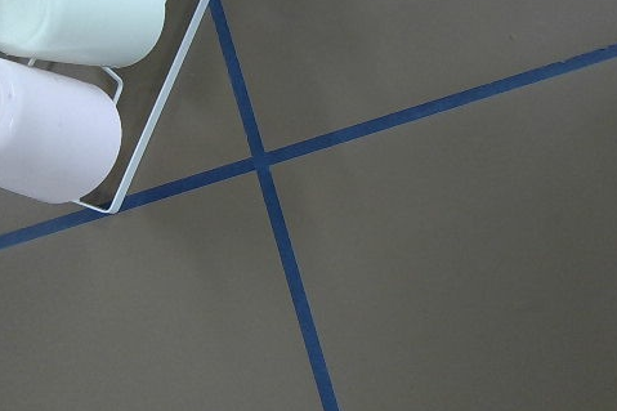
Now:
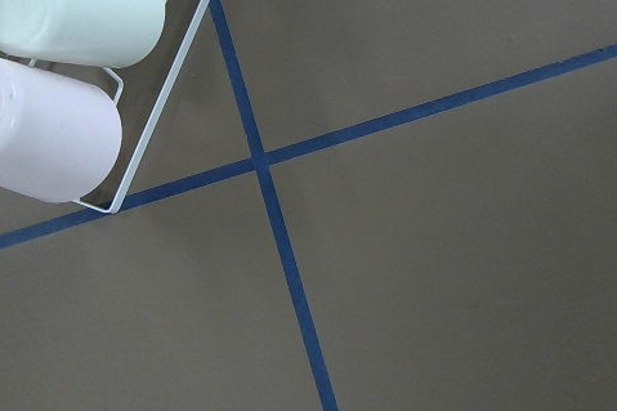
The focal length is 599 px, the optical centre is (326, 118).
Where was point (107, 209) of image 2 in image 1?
[107, 209]
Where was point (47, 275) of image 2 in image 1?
[46, 275]
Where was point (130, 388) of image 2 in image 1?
[130, 389]
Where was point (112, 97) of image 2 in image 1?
[112, 97]
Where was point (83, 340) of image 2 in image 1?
[82, 341]
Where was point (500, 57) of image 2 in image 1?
[501, 56]
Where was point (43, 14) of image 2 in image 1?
[42, 14]
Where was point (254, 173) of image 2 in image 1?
[254, 173]
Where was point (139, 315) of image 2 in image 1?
[139, 315]
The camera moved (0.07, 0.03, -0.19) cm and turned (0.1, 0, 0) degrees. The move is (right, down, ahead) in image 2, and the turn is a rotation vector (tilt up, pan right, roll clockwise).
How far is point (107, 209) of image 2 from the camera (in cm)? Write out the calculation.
Match in image 1: (107, 209)
Lens distortion: small
Without the rotation = (107, 209) rotated by (-0.1, 0, 0) degrees = (107, 210)
Shift in y = 210 − 209 = 1 px, too small to triangulate
Depth ≈ 43.5 cm
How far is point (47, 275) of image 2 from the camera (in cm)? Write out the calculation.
Match in image 1: (46, 275)
Lens distortion: small
Without the rotation = (46, 275) rotated by (-0.1, 0, 0) degrees = (46, 276)
Shift in x = 46 − 47 = -1 px, too small to triangulate
Depth ≈ 43.1 cm
